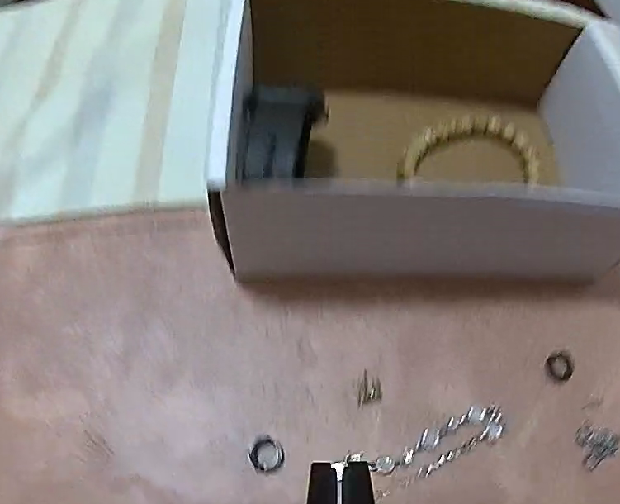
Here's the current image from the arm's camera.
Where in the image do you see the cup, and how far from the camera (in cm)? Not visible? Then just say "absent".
absent

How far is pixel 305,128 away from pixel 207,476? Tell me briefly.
~14.1 centimeters

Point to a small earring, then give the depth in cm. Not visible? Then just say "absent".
370,390, 19.8 centimeters

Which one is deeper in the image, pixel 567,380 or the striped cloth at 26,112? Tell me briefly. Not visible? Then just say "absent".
The striped cloth at 26,112, by depth.

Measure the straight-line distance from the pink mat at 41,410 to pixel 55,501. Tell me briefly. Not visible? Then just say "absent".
3.9 centimeters

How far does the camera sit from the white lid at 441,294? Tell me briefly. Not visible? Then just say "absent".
absent

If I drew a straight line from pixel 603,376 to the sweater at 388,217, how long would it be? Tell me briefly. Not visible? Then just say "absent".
absent

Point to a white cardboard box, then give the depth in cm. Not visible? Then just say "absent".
437,233, 18.5 centimeters

